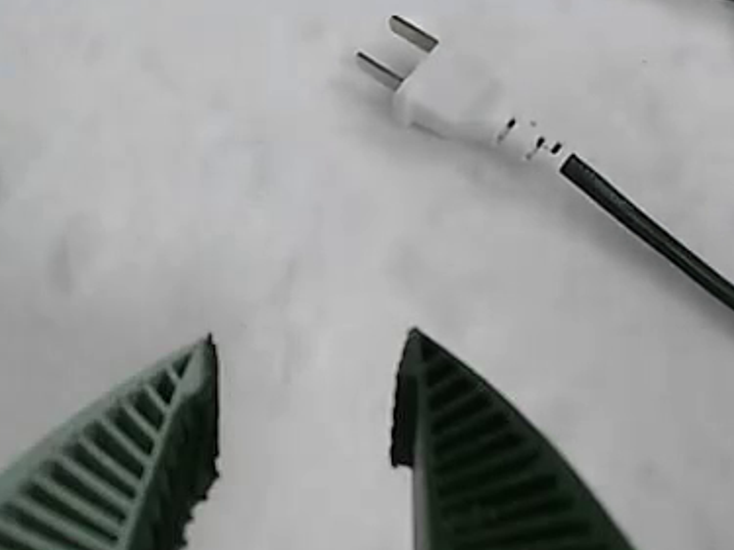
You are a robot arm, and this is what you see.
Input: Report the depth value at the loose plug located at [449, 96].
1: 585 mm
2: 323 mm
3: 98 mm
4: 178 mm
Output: 4
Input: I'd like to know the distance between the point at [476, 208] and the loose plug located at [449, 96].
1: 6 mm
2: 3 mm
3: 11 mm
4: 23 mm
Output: 4
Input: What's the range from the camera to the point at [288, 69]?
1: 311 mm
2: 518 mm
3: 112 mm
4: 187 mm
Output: 4
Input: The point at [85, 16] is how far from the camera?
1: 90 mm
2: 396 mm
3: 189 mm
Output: 3
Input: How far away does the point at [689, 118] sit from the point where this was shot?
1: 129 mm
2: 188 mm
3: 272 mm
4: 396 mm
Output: 2
